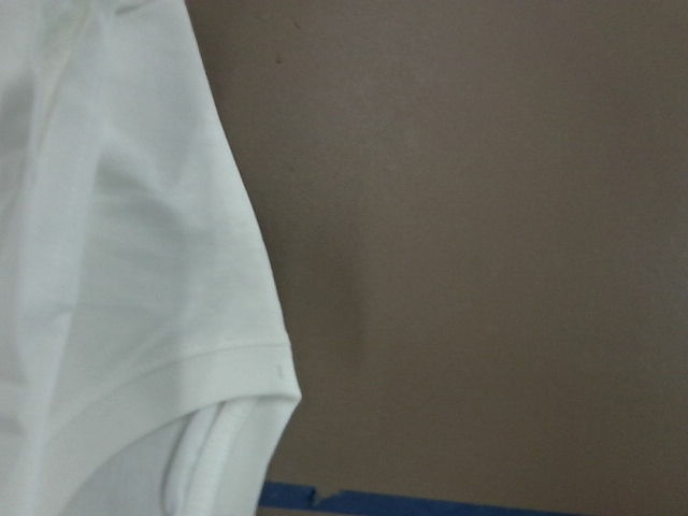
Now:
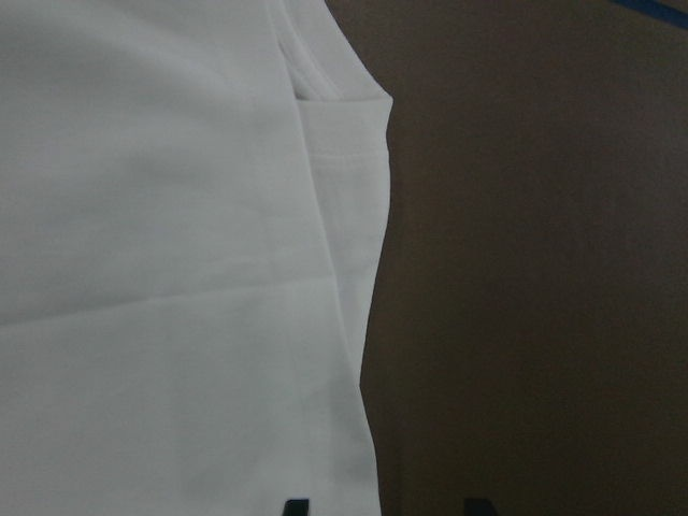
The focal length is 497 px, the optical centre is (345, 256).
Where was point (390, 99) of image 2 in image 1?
out of view
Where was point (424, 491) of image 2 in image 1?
out of view
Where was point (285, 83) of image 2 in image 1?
out of view
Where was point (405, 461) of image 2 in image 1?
out of view
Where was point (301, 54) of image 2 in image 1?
out of view
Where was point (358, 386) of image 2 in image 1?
out of view
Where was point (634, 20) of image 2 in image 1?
out of view
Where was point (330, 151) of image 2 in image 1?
out of view
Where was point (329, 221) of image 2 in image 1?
out of view
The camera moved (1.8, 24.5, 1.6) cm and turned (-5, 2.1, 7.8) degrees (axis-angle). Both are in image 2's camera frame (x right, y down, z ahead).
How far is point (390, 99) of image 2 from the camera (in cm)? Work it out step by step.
Same point in image 1: out of view, so can't triangulate
Estimated depth ≈ 20.5 cm
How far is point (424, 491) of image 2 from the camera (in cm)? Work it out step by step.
Same point in image 1: out of view, so can't triangulate
Estimated depth ≈ 20.0 cm
